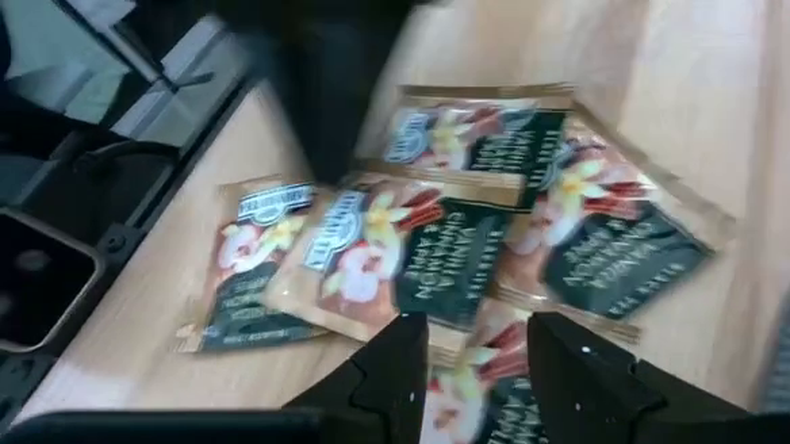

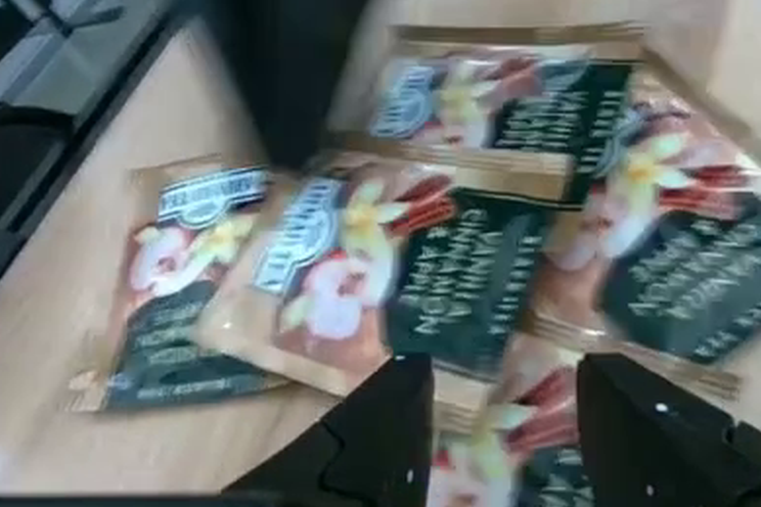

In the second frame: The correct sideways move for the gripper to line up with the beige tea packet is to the left.
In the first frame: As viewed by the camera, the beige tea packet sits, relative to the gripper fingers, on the left.
